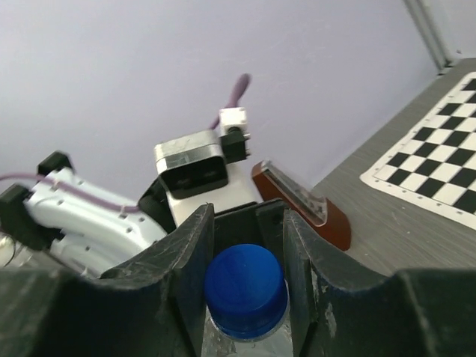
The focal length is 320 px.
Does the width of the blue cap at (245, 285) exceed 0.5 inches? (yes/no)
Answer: Yes.
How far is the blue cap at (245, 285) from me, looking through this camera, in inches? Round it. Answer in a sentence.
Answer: It's 4 inches away.
